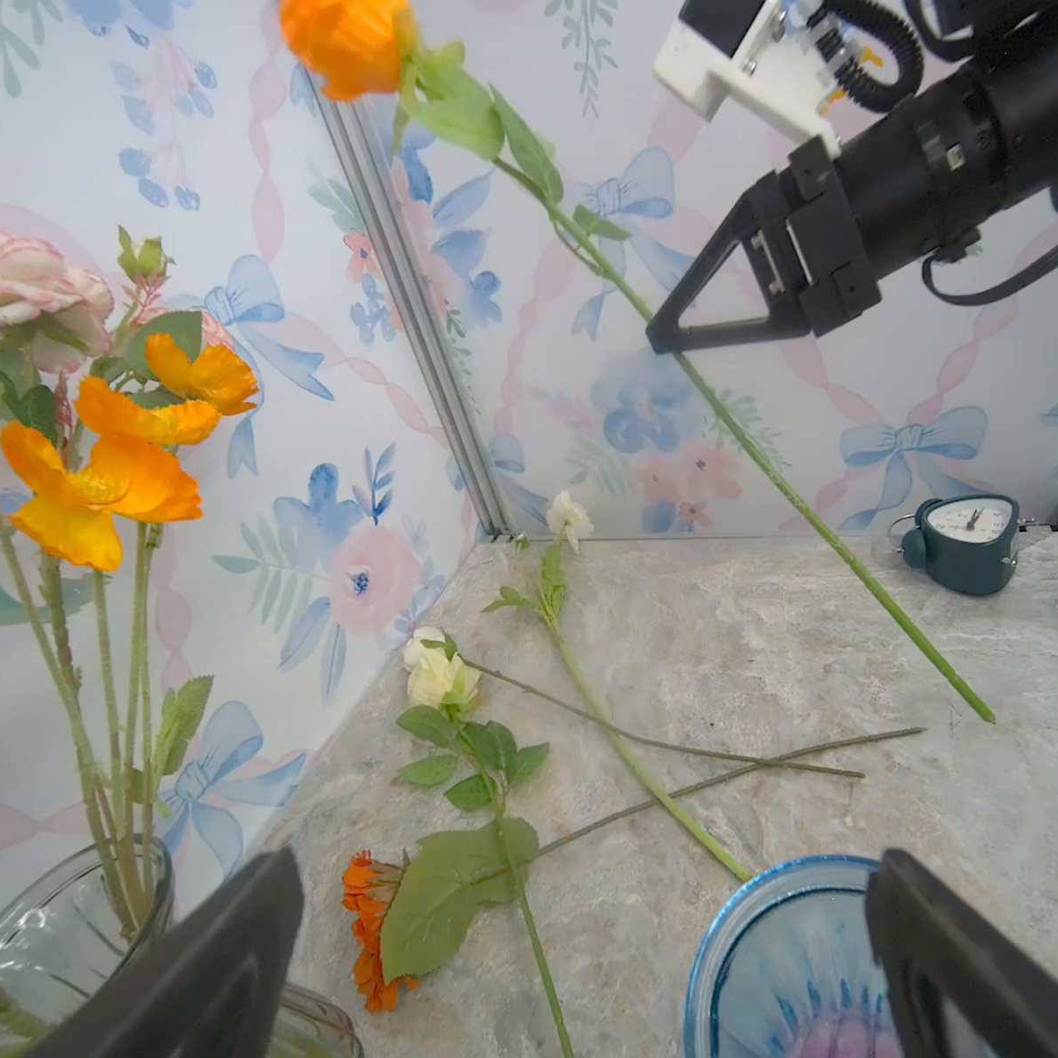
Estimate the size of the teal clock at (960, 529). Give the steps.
True size ≈ 9.0 cm
Edges: (955, 589), (963, 496)
Apparent size = √((963 - 955)² + (589 - 496)²) = 93 px
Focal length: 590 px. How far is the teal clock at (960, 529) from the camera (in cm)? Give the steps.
Depth = focal length × true size / apparent size = 590 × 9.0 / 93 = 57.1 cm
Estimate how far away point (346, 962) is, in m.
0.438
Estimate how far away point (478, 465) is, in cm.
86.3
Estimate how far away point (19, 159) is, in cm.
41.9
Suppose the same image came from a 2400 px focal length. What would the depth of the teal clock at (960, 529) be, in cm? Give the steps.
Depth = focal length × true size / apparent size = 2400 × 9.0 / 93 = 232.3 cm
